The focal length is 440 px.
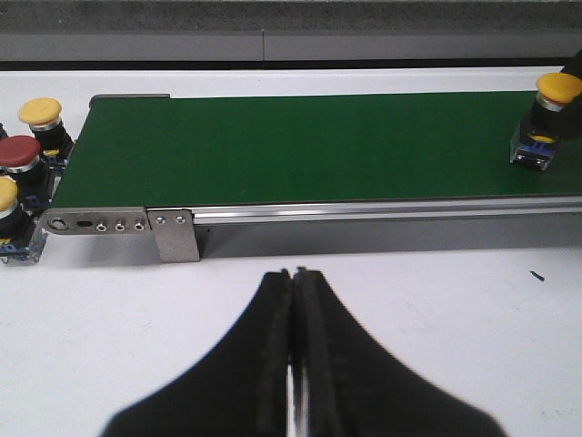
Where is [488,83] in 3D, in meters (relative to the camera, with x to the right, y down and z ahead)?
(0.266, -0.155, 0.607)

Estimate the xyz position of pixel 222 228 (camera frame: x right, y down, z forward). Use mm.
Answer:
(-67, 28, 426)

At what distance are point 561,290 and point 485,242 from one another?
0.072 meters

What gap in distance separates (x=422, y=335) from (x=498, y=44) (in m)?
0.448

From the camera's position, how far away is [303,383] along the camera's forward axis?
0.086 m

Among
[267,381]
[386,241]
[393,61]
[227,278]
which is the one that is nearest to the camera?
[267,381]

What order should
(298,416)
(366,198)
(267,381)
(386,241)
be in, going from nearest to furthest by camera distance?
(267,381), (298,416), (366,198), (386,241)

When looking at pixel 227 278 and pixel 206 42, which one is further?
pixel 206 42

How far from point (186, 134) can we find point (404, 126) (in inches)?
8.12

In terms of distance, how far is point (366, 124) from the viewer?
0.431 meters

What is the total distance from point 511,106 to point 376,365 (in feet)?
1.473

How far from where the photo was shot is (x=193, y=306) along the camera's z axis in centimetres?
36.9

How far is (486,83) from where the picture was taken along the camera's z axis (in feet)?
1.990

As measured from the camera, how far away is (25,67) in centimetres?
60.5

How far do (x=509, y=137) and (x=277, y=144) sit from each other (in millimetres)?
217

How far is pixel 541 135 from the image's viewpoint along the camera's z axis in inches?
14.28

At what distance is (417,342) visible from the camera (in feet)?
1.159

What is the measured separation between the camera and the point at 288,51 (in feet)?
2.003

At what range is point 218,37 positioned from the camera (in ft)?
1.924

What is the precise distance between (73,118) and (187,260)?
26.3 cm

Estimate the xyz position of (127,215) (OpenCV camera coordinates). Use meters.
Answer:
(-0.127, 0.013, 0.347)

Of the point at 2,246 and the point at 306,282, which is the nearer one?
the point at 306,282

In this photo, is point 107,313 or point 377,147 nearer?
point 107,313
